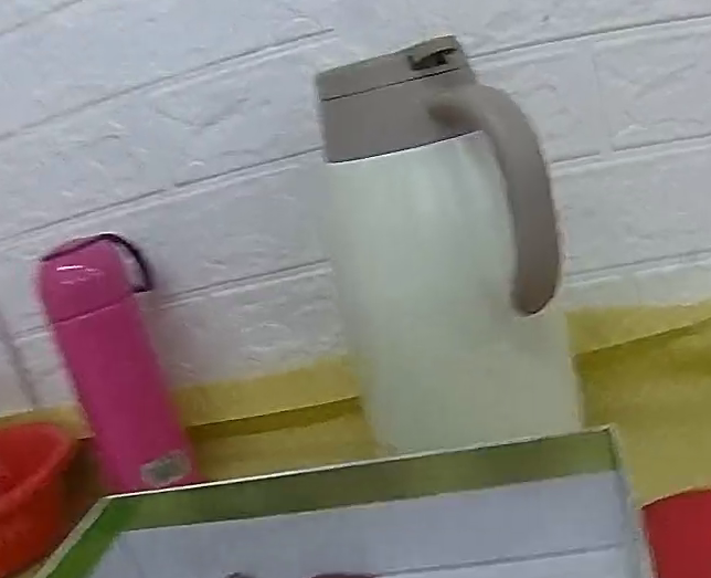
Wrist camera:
Q: need distance the surface at [649, 168] to the surface at [263, 393]
Roughly is fine.
A: 31 cm or so.
Q: Work out how far the surface at [263, 393] is from the camera's viewpoint. Roughly is fine.
A: The depth is 59 cm.
Q: Can you tell if the surface at [388, 531] is more than 50 cm away from the camera? Return a boolean.
A: False
Q: What's the camera depth reading for the surface at [649, 168]? Roughly is fine.
A: I'd estimate 51 cm.
Q: Find which of the surface at [448, 391] and the surface at [160, 202] lies farther from the camera.
A: The surface at [160, 202] is farther.
Q: I want to know how far the surface at [290, 357] is from the camera. Roughly is fine.
A: It's roughly 59 cm from the lens.
Q: Please tell me the depth of the surface at [82, 399] as seen from the camera. Roughly is fine.
A: It's roughly 53 cm from the lens.
